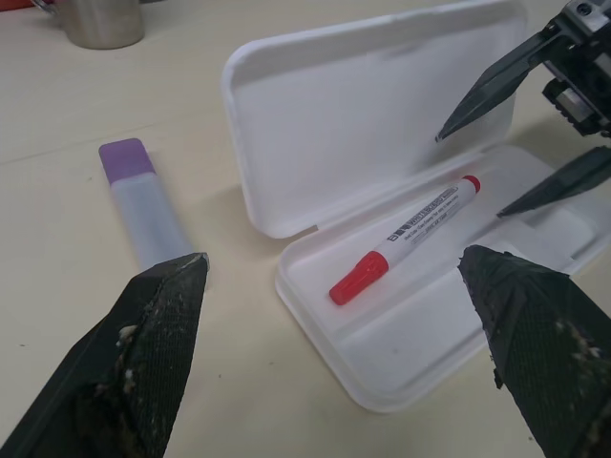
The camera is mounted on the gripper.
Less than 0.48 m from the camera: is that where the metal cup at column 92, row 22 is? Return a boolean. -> true
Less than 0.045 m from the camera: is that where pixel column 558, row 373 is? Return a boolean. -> false
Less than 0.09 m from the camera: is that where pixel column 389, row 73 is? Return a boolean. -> false
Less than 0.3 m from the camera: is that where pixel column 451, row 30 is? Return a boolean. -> true
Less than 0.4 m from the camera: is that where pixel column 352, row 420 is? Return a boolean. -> true
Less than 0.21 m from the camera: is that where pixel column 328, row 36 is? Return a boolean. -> true
